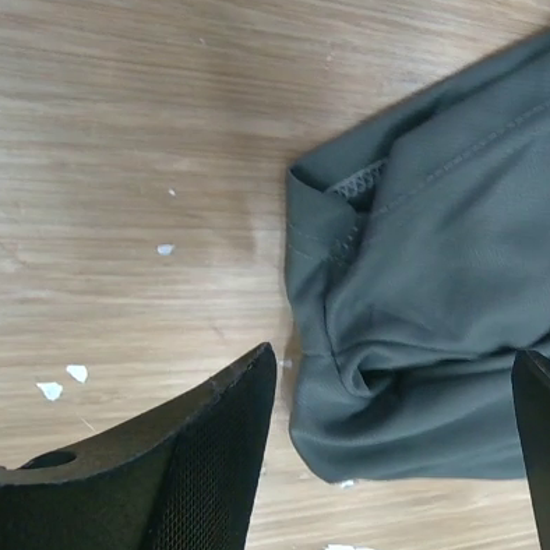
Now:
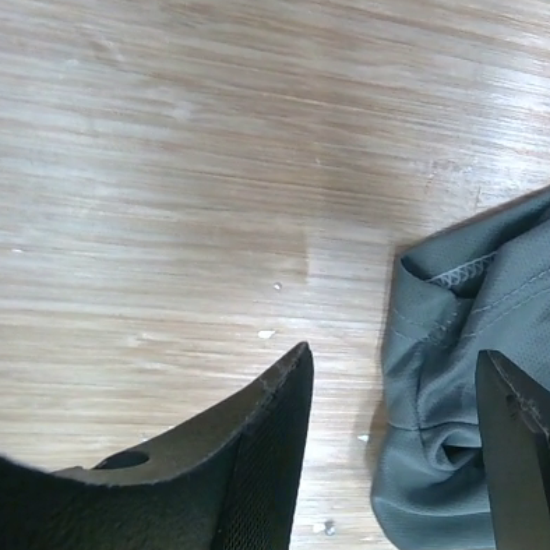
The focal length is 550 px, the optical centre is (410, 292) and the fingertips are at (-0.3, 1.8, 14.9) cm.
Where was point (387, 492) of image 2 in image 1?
[305, 425]
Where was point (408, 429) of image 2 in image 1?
[321, 355]
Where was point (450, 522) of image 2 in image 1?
[372, 450]
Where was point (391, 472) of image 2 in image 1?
[308, 405]
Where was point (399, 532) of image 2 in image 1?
[324, 465]
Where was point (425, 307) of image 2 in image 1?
[323, 222]
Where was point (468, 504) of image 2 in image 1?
[389, 429]
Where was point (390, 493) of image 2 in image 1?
[308, 426]
